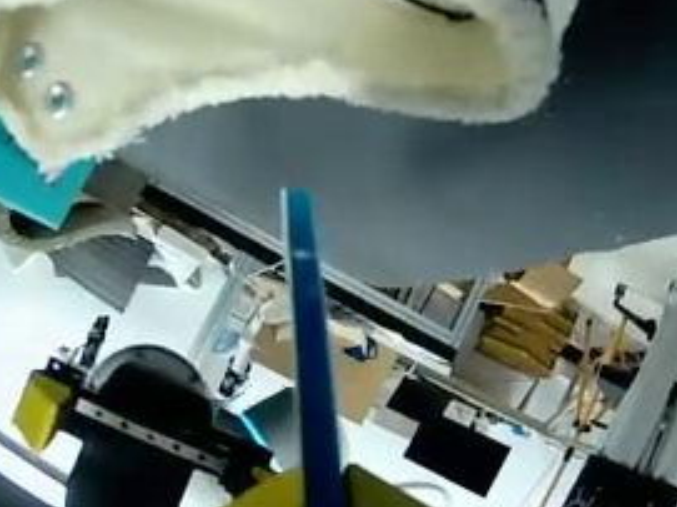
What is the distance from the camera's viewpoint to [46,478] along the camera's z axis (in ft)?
9.11

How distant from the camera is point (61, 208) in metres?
0.65

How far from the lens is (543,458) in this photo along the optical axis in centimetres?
323.4

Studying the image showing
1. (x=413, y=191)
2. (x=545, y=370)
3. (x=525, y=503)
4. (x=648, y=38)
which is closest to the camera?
(x=648, y=38)

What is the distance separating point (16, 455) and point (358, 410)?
2.50m

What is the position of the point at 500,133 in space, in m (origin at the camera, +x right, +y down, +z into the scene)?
(0.070, -0.052, 0.215)

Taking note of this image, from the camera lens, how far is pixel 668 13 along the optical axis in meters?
0.11

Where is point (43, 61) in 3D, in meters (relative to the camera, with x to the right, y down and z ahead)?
(-0.091, -0.060, 0.136)

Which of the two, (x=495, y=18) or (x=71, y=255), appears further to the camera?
(x=71, y=255)

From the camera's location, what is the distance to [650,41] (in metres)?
0.12

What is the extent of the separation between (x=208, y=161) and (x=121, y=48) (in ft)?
1.29

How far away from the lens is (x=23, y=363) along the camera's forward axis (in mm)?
2956

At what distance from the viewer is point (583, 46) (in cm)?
14.1

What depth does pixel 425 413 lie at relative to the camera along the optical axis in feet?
10.03

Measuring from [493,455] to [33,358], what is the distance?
2.98 metres

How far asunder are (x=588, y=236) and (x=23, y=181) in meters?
0.56

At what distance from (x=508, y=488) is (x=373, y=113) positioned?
3.60 meters

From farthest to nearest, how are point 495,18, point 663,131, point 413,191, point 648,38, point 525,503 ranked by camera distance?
point 525,503, point 413,191, point 663,131, point 648,38, point 495,18

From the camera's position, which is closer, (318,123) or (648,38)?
(648,38)

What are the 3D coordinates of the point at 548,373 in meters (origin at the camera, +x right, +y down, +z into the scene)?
(1.233, 0.694, 2.848)

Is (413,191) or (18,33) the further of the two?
(413,191)

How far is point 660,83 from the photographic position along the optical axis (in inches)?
5.30

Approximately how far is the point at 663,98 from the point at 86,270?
126.98 inches
